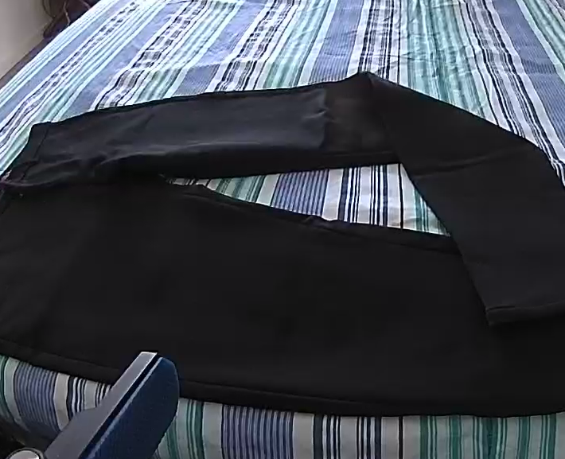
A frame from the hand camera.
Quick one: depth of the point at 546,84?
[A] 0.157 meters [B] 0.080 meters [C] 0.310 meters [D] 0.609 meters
D
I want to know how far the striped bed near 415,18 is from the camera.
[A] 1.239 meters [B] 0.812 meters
B
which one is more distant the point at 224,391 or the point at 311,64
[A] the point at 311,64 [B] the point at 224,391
A
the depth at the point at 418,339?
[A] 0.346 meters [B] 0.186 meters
A
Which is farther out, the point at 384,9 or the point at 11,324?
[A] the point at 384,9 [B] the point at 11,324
A
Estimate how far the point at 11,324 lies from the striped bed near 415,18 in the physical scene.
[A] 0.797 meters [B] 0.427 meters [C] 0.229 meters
A
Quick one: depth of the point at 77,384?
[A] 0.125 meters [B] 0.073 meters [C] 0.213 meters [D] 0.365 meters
D
